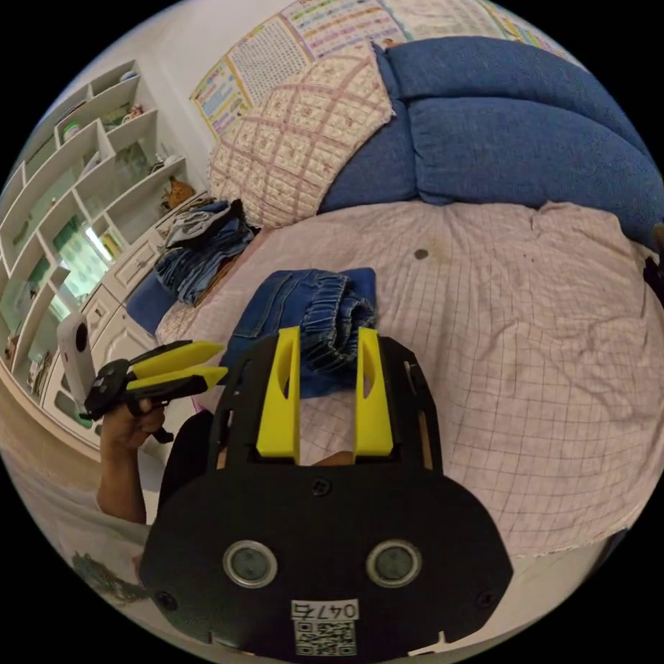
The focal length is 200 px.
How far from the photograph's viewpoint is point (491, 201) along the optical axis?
457mm

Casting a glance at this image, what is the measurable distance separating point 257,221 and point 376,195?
70.1 centimetres

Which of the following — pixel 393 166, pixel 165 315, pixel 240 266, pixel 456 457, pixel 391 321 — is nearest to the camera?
pixel 456 457

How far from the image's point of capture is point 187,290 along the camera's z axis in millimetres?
919

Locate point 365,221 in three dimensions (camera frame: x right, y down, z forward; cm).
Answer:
(12.1, -40.2, 67.3)

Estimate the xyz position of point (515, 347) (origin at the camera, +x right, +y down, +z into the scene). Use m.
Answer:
(0.289, 0.024, 0.239)

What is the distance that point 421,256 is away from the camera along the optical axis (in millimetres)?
452

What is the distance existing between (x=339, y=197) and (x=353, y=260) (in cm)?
42.0

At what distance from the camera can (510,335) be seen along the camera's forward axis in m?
0.253

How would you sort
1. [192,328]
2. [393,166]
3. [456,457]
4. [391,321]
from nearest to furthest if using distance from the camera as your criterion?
[456,457]
[391,321]
[393,166]
[192,328]

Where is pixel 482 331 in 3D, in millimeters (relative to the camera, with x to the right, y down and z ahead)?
(251, -2, 282)

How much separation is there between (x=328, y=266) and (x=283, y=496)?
0.597 m

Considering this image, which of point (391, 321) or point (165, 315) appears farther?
point (165, 315)

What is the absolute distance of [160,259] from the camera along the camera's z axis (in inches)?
31.72

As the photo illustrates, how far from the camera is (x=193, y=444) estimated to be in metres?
0.367

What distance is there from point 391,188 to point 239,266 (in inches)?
30.88

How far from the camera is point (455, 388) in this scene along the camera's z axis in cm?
25.4

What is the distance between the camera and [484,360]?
256mm

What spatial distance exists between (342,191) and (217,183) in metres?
0.994

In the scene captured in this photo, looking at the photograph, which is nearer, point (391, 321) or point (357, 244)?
point (391, 321)

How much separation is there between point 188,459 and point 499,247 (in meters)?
0.902

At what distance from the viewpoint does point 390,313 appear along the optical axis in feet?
1.259

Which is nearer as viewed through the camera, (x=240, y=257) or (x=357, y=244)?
(x=357, y=244)
